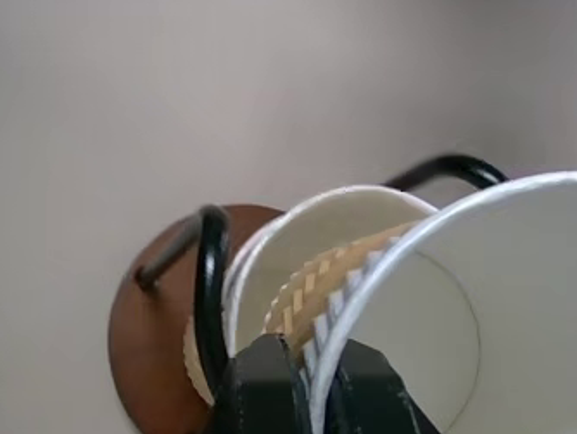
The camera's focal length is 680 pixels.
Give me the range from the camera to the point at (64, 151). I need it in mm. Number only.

257

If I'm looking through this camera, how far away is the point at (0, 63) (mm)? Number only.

256

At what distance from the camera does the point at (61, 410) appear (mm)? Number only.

235

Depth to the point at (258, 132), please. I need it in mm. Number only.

289

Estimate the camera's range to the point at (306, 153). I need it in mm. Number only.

295

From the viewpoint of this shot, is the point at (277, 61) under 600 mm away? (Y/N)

Y

